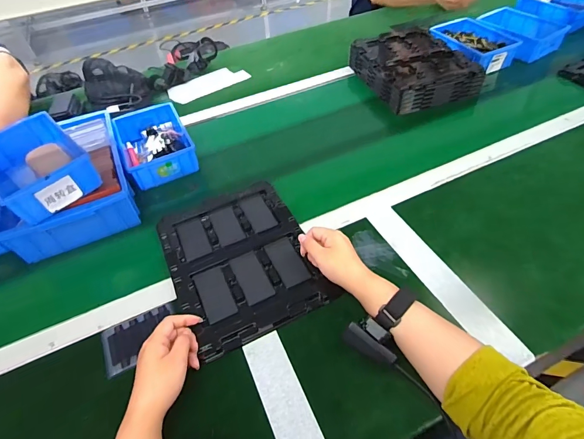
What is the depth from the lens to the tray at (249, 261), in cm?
57.1
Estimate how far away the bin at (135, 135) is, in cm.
76.1
